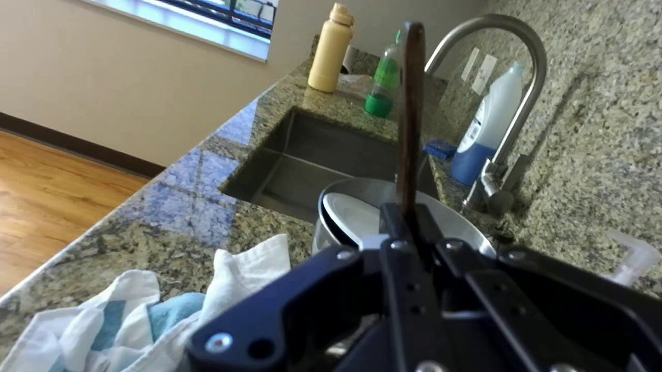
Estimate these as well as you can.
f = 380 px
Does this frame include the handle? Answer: Yes.
